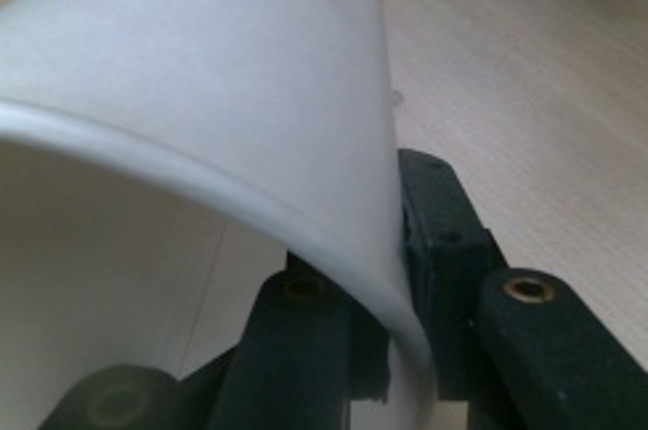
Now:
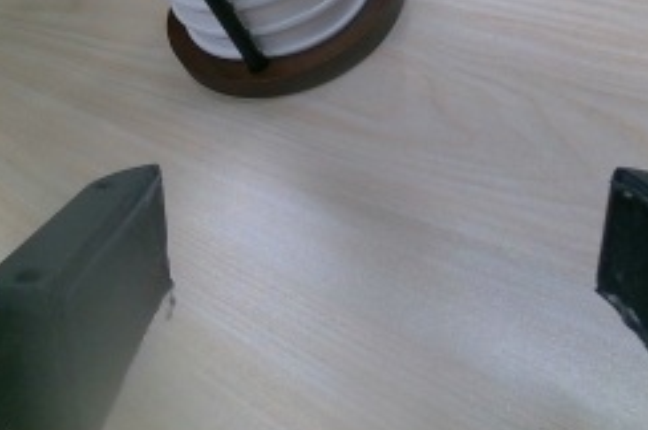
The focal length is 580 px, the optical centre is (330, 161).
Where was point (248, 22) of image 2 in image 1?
out of view
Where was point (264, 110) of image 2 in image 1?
[607, 5]
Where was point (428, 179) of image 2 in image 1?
out of view
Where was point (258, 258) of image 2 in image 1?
[578, 188]
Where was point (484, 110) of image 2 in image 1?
out of view
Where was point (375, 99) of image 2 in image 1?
out of view
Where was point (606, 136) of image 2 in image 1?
out of view
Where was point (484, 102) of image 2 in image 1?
out of view
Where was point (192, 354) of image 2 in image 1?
hidden
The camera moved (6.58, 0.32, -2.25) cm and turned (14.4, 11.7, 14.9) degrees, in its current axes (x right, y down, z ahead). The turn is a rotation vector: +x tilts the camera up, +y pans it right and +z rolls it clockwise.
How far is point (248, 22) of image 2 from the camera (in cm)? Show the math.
Same point in image 1: out of view, so can't triangulate
Depth by eye ≈ 21.1 cm
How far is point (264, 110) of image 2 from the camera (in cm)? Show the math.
Same point in image 1: (607, 5)
Lens distortion: small
Corrected for the turn = (607, 5) rotated by (-14.4, -11.7, -14.9) degrees = (440, 114)
Parallax in x = 440 - 264 = 176 px
Pixels from centre = 440 - 330 = 110 px
Depth = (focal length · move right - pixels from centre · move ahead) / parallax = (580 · 6.58 - 110 · (-2.25)) / 176 = (3816.4 - (-247.5)) / 176 = 4063.9 / 176 = 23.1 cm
